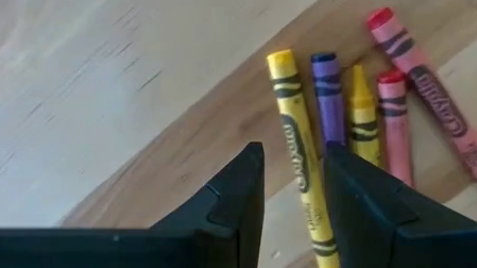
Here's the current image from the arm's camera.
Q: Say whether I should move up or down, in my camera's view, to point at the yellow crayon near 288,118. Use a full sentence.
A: To point right at the yellow crayon near 288,118, the image-frame shift for the gripper is up.
